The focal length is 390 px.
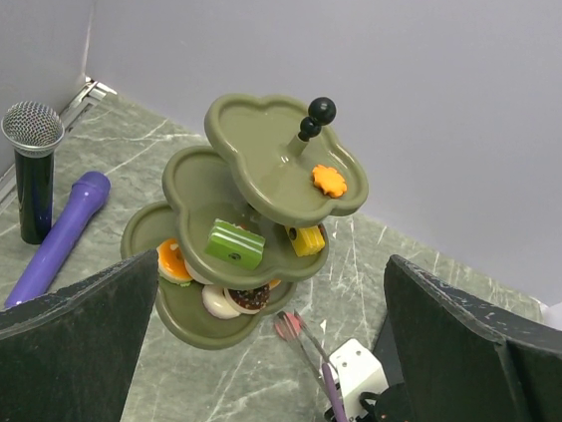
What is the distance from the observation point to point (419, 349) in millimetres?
109

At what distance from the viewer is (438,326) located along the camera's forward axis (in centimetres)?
9.4

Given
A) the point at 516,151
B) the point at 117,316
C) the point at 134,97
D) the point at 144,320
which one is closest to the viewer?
the point at 117,316

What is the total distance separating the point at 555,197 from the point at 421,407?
0.800 meters

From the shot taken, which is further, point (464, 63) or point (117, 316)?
point (464, 63)

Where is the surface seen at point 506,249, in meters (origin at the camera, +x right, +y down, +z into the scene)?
(0.506, 0.087, 0.862)

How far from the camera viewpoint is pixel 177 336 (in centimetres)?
53.3

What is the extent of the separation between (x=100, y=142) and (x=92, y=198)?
0.147m

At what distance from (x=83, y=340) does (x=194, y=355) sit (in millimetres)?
472

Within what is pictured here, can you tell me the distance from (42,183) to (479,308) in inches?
18.25

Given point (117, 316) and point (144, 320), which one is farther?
point (144, 320)

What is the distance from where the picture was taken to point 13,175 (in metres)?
0.575

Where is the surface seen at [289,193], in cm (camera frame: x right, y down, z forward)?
(0.9, -1.9, 40.8)

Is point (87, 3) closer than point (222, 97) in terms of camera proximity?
No

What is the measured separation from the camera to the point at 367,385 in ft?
1.311

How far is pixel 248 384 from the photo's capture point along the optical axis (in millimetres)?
540

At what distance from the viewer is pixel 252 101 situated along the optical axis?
0.458m

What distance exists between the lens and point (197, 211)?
0.486 m

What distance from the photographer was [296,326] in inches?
24.35

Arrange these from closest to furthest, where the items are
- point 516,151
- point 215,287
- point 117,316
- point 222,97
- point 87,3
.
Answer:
point 117,316
point 222,97
point 215,287
point 87,3
point 516,151

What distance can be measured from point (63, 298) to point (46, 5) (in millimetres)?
571

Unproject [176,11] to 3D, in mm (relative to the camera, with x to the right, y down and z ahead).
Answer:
(-165, -315, 618)

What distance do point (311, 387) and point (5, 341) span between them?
22.51 inches
